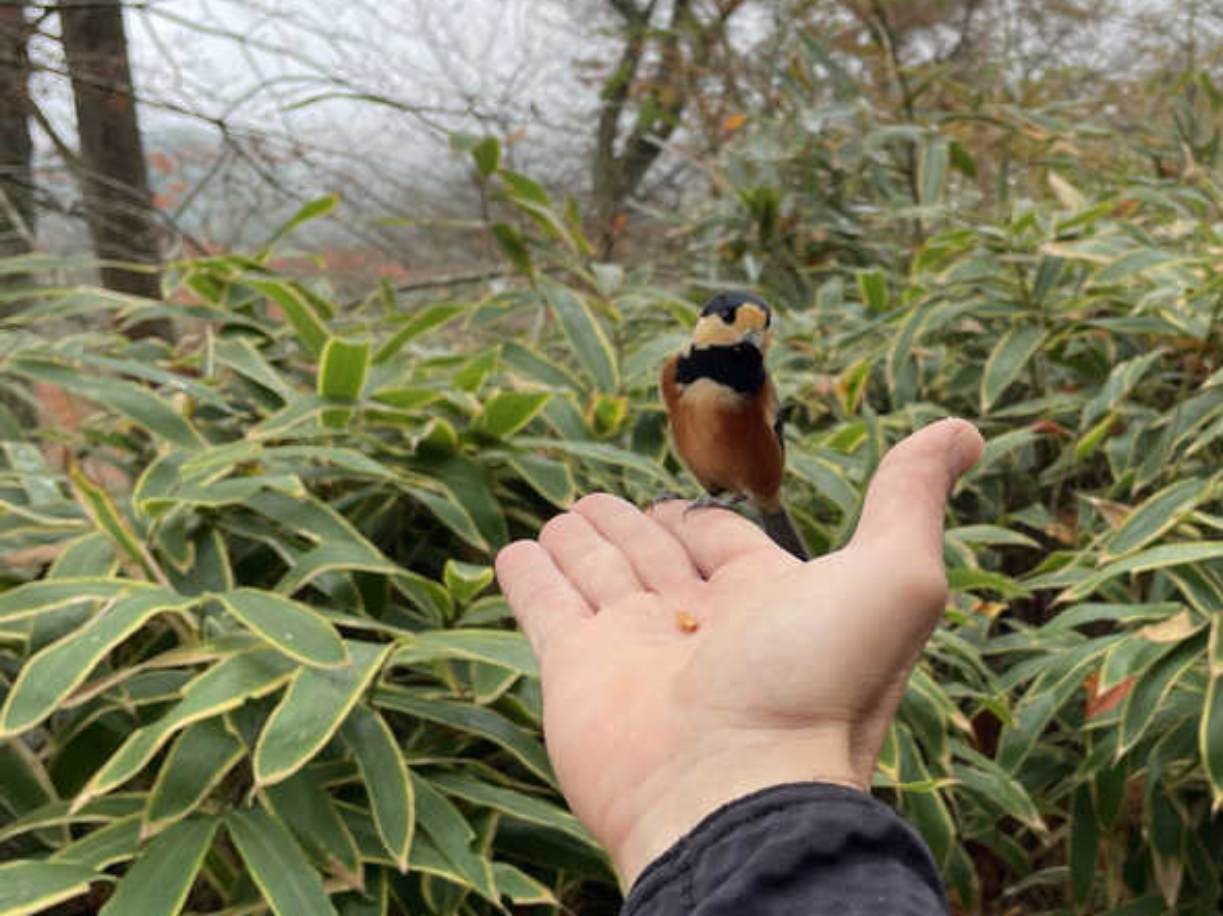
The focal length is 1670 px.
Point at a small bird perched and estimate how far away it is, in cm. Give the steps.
Location: (730, 409)
Edge pixels: (709, 297), (780, 546)
Apparent size = √((780 - 709)² + (546 - 297)²) = 259 px
Physical size ≈ 9.5 cm
Distance from the camera = focal length · physical size / apparent size = 1670 · 9.5 / 259 = 61.3 cm
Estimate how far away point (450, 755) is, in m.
0.685
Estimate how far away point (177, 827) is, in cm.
58.7
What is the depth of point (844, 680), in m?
0.455
